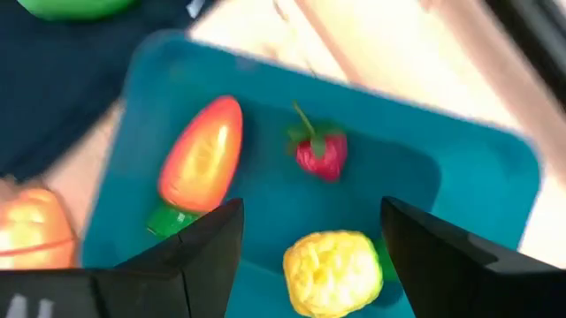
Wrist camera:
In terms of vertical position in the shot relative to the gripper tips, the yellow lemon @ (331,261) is further down.
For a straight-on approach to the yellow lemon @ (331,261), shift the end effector 1 cm to the right and 4 cm down.
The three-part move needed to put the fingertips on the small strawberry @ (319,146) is 1 cm to the right, 1 cm up and 6 cm forward.
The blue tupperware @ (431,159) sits 11 cm from the gripper's fingertips.
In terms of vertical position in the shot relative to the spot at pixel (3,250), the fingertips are further up.
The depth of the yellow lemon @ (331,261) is 14 cm.
